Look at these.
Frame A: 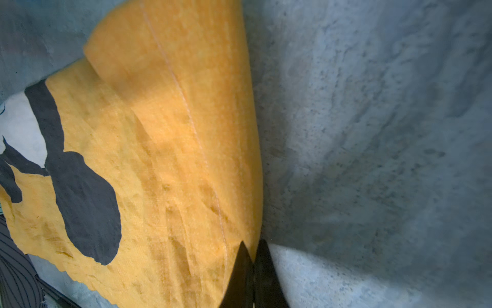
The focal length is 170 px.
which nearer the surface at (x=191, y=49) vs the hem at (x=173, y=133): The surface at (x=191, y=49).
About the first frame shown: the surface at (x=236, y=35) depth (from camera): 69 mm.
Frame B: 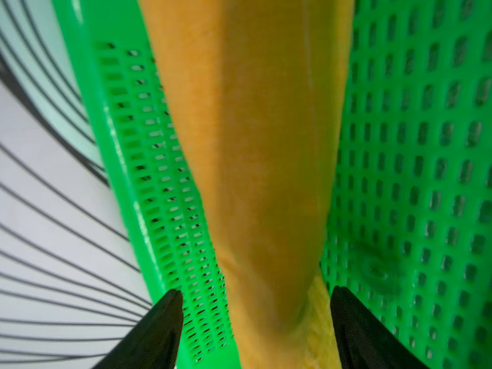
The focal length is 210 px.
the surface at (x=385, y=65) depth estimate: 77 mm.
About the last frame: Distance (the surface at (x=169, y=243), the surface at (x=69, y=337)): 97 mm.
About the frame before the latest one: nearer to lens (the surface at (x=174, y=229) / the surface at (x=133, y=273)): The surface at (x=174, y=229).
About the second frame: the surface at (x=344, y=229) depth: 110 mm.
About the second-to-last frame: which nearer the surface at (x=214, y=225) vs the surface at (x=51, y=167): The surface at (x=214, y=225).
